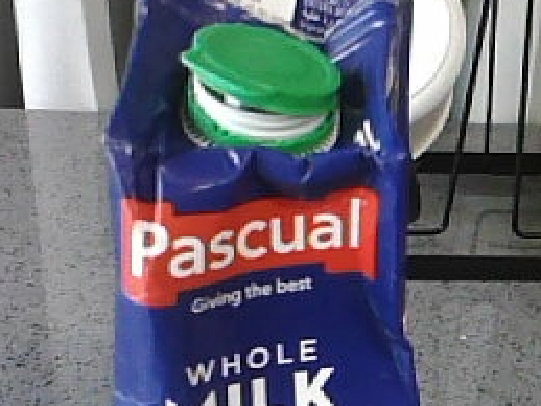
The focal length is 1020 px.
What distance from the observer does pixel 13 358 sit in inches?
17.45

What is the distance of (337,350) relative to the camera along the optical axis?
8.37 inches

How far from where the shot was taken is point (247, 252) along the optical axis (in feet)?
0.664

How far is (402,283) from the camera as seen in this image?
8.41 inches

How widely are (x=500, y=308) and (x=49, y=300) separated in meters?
0.207

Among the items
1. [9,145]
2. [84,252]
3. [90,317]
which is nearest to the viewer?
[90,317]

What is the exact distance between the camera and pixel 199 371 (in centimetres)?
20.6

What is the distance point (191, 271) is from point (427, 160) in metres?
0.412

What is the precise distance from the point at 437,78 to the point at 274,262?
0.219 metres

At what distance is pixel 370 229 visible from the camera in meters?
0.205

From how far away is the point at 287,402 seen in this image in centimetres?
21.3

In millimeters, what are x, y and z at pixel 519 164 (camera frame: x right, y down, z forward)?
(139, -22, 564)

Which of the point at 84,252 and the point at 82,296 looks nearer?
the point at 82,296

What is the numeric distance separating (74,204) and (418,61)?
237 mm

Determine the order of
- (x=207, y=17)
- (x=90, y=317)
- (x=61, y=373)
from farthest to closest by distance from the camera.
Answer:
(x=90, y=317) > (x=61, y=373) > (x=207, y=17)

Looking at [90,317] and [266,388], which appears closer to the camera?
[266,388]

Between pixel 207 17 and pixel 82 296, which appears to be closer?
pixel 207 17

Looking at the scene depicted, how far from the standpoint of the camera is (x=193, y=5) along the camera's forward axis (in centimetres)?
22.3

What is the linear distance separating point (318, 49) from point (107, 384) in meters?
0.239

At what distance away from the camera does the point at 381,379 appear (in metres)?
0.215

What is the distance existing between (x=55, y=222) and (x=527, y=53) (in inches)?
10.04

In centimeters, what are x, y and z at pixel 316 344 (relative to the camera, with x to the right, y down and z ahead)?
(0.9, 2.9, 21.2)

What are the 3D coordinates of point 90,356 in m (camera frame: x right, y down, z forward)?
(-0.074, 0.065, 0.444)
